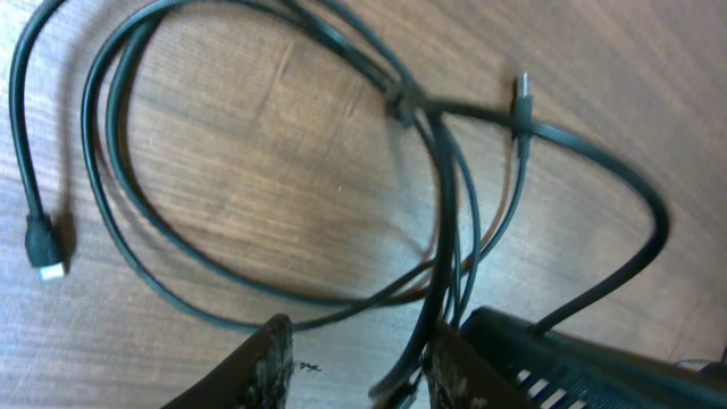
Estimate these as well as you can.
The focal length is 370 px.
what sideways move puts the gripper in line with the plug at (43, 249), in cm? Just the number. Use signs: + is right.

-11.8

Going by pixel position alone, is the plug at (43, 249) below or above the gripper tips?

above

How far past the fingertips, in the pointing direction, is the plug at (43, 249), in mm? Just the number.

43

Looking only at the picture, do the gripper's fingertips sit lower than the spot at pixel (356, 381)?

no

